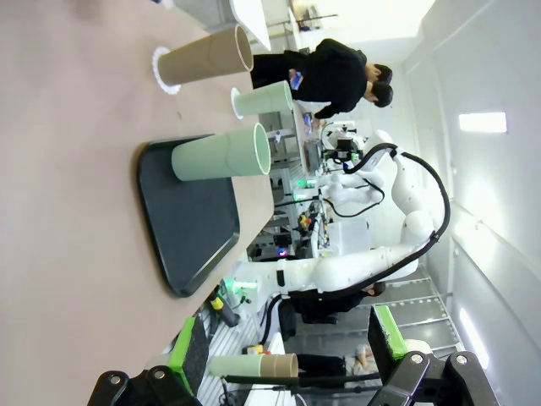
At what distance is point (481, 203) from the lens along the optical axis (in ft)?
9.113

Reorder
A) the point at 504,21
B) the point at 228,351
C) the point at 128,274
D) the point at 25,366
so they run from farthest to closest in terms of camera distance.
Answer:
the point at 504,21 → the point at 228,351 → the point at 128,274 → the point at 25,366

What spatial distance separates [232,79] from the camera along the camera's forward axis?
880 mm

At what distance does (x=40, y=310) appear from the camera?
0.237 metres

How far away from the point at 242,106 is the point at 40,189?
0.674 metres

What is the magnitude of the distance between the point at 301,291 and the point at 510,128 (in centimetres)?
243.0

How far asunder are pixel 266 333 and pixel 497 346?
9.204ft

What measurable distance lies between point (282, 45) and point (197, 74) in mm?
3425

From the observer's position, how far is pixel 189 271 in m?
0.539

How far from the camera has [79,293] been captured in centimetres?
29.5

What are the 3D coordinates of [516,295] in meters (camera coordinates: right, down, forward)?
(2.272, 0.796, 2.090)

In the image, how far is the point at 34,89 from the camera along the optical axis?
24.7 centimetres

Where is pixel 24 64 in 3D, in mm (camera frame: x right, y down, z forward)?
(-264, -155, 228)

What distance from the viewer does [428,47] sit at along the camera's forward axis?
340.5 centimetres

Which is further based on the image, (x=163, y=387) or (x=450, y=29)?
(x=450, y=29)

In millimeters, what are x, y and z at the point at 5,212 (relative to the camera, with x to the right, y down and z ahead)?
(-249, 4, 214)

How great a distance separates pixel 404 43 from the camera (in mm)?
3756

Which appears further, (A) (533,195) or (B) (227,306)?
(A) (533,195)

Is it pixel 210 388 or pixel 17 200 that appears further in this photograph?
pixel 210 388

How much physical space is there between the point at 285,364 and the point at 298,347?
3.482m

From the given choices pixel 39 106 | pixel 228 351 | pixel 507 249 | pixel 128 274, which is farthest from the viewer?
pixel 507 249

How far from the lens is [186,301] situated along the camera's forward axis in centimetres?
51.3

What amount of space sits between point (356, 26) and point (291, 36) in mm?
1229
